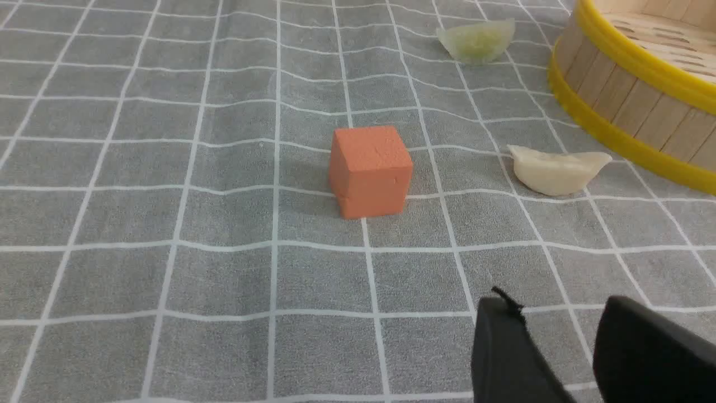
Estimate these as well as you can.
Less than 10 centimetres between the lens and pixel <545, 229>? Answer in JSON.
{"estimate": false}

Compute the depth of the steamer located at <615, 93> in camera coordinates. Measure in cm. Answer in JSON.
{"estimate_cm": 34.4}

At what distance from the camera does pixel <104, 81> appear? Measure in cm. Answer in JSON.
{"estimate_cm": 33.4}

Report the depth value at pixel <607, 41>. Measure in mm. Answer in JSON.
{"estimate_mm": 344}

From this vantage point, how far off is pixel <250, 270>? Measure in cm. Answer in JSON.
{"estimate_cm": 24.3}

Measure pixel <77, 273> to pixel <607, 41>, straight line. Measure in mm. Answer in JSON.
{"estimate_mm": 347}

